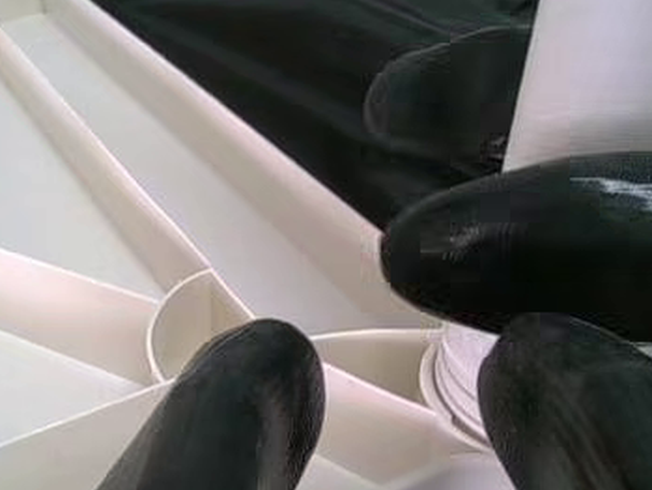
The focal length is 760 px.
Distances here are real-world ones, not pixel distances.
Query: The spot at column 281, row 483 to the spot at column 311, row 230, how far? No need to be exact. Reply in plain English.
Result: The spot at column 281, row 483 and the spot at column 311, row 230 are 5in apart.
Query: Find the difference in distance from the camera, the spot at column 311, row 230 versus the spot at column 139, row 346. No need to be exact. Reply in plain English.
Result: In this image, the spot at column 311, row 230 is behind the spot at column 139, row 346 by roughly 2in.
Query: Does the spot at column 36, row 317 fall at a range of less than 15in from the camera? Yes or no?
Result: Yes.
